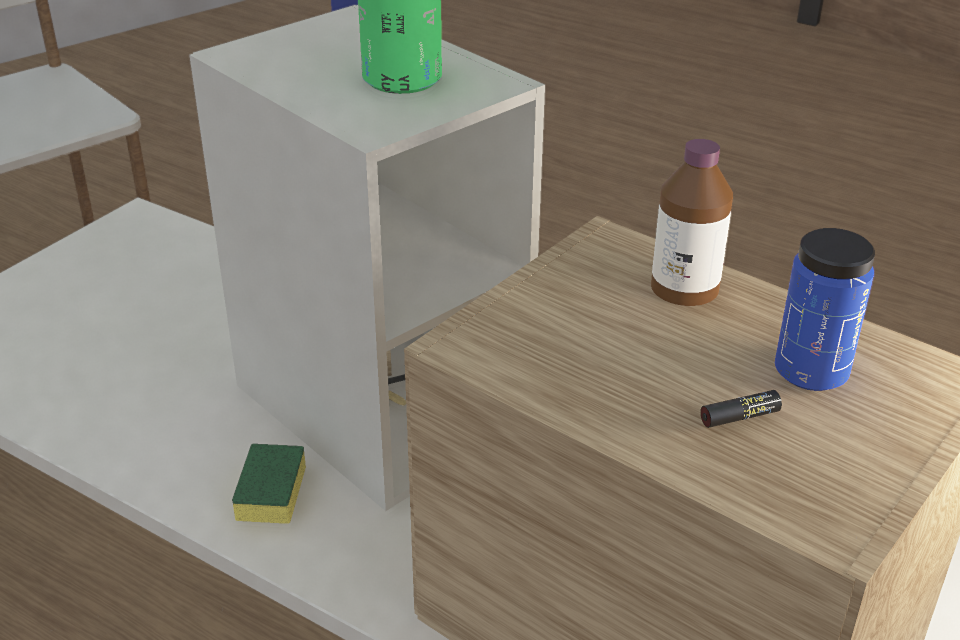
Order the battery seen at [740, 408] and the surface at [50, 195] by distance to the camera: which is closest?
battery seen at [740, 408]
Say which is more distant from the camera: the sponge seen at [269, 483] or the jar seen at [825, 308].
sponge
What's the distance to the surface at [522, 616] from the camera position? Answer in m. Leave out the unit.
1.100
Along the viewing direction, how far away is the bottle seen at [692, 228]? Answer in m. Leave out the unit.
1.045
Camera-to-surface at [422, 128] range? Answer in m. Leave out the unit.
1.138
Pick the farther one: the surface at [293, 392] or the surface at [83, 8].
surface at [83, 8]
what depth is the surface at [777, 296] at
Answer in m. Leave out the unit.
1.107
